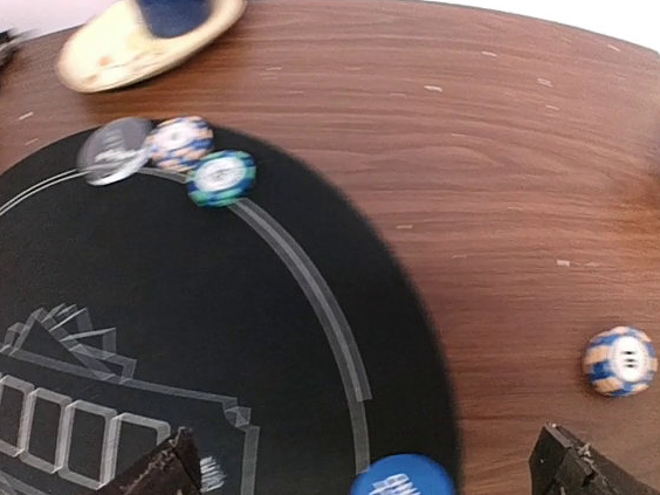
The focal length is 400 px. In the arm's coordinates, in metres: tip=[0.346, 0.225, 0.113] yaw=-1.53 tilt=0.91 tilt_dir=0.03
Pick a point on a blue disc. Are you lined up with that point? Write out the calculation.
Blue disc: pixel (406, 492)
Where the gripper would land if lowered straight down: (368, 452)
Error right in the picture ≈ 0.018 m
Error up in the picture ≈ -0.021 m
Picture right, in the arm's axes = (cos(yaw), sin(yaw)) = (cos(-1.53), sin(-1.53)) = (0.041, -0.999)
Picture up, in the arm's axes = (-sin(yaw), cos(yaw)) = (0.999, 0.041)
Move = error right × picture right + error up × picture up = 0.018 × (0.041, -0.999) + (-0.021) × (0.999, 0.041) = (-0.020, -0.019) m
Goal = tip + move = (0.346, 0.225) + (-0.020, -0.019) = (0.326, 0.206) m
Distance to move = √((-0.020)² + (-0.019)²) = 0.028 m
Lined up (within 0.02 m)? 0.028 ≥ 0.02, so no
